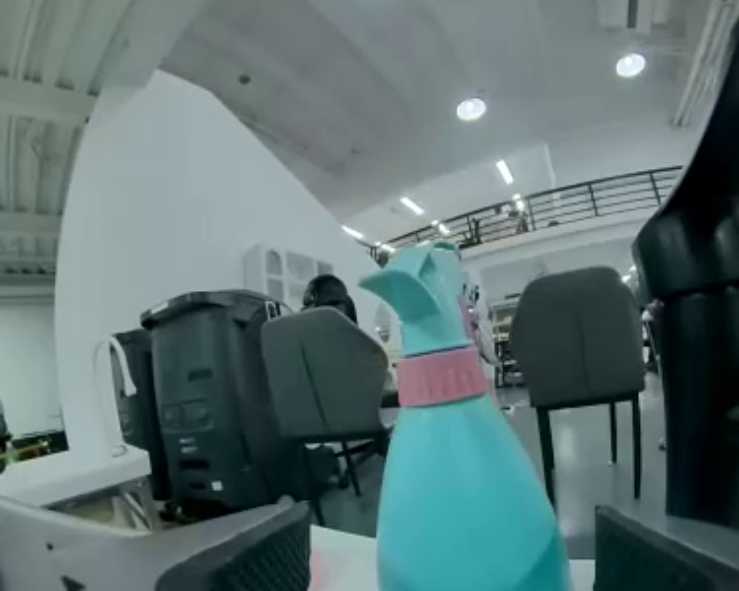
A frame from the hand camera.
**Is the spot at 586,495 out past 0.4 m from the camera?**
Yes.

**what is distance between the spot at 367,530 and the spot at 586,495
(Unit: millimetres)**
848 mm.

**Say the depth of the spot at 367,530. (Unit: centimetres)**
90.0 cm.

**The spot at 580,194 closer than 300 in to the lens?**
Yes.

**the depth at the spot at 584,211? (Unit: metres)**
4.743 m.

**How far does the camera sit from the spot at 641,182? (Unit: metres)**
4.060 m.

